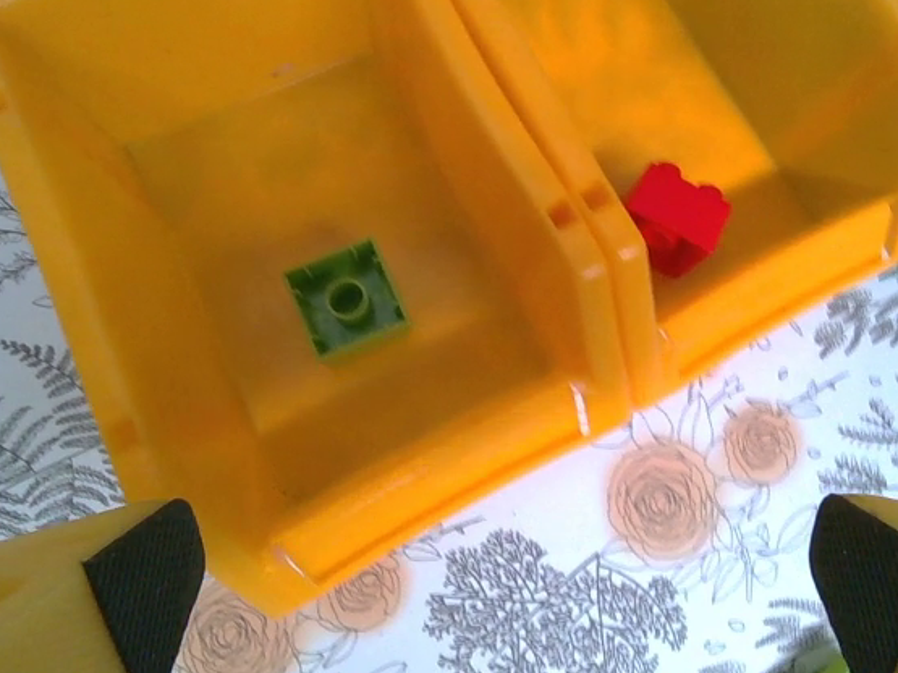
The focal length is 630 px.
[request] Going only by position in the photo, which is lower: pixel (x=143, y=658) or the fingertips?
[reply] pixel (x=143, y=658)
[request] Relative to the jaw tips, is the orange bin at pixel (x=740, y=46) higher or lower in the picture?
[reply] higher
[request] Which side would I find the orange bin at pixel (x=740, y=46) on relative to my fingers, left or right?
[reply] right
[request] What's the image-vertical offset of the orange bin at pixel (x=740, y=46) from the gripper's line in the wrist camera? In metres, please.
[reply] 0.054 up
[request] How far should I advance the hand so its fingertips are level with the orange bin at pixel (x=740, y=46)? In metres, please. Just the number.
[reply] 0.183
